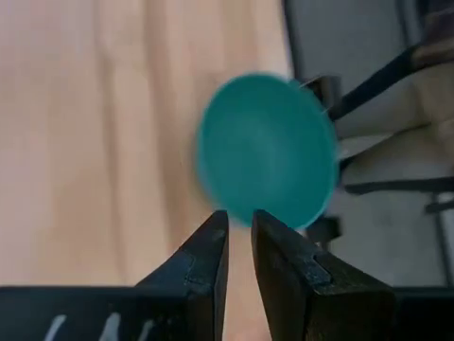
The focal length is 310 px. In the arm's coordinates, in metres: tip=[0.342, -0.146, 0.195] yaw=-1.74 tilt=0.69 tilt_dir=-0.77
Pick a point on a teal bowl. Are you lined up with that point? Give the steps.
Teal bowl: at (267, 146)
Spot straight below the gripper: (136, 232)
Gap right in the picture ≈ 0.134 m
Gap up in the picture ≈ 0.094 m
Picture right, in the arm's axes = (cos(yaw), sin(yaw)) = (cos(-1.74), sin(-1.74)) = (-0.168, -0.986)
Picture up, in the arm's axes = (-sin(yaw), cos(yaw)) = (0.986, -0.168)
Move = gap right × picture right + gap up × picture up = 0.134 × (-0.168, -0.986) + 0.094 × (0.986, -0.168) = (0.070, -0.148) m
Target = tip + move = (0.342, -0.146) + (0.070, -0.148) = (0.412, -0.294) m
Length of the move = √(0.070² + (-0.148)²) = 0.164 m
Lined up (within 0.02 m)? 0.164 ≥ 0.02, so no
